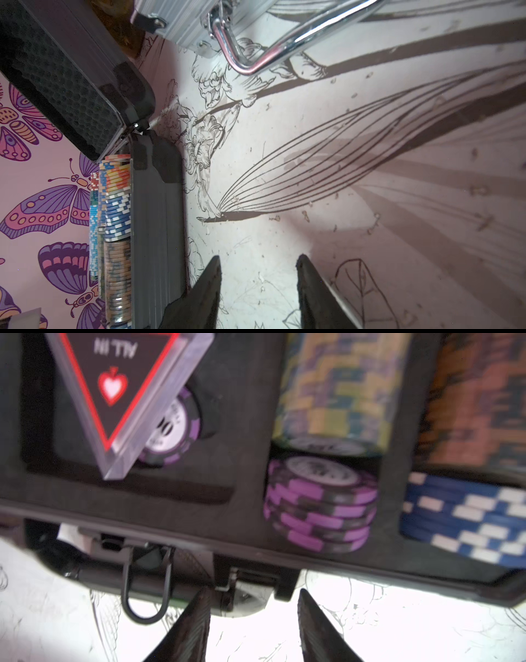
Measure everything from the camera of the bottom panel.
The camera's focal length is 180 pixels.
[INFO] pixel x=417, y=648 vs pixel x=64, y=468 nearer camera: pixel x=64, y=468
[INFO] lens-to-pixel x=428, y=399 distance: 7.7 cm
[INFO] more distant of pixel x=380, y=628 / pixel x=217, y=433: pixel x=380, y=628
